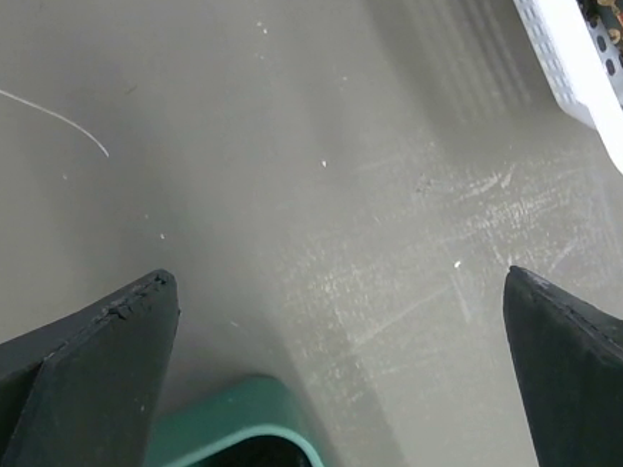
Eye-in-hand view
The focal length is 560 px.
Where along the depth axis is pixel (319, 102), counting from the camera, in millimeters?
The camera is 328 millimeters from pixel (319, 102).
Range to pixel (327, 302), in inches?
Approximately 13.8 inches.
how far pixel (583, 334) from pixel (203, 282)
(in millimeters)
Straight line: 267 millimeters.
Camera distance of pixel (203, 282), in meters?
About 0.340 meters.
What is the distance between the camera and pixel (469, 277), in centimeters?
It's 35.6 centimeters away.
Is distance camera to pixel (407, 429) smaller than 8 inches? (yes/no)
no
